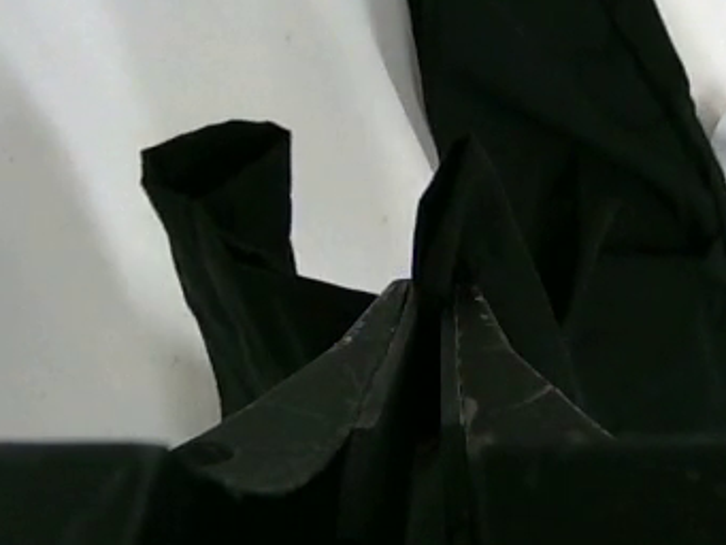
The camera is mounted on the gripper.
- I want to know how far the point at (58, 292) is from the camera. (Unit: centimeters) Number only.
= 37.2
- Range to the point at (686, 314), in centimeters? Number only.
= 51.4
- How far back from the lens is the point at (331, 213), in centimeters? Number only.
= 42.4
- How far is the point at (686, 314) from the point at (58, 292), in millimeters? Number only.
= 363
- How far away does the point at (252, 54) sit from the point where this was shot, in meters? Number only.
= 0.407
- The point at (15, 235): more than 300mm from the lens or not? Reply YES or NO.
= YES.
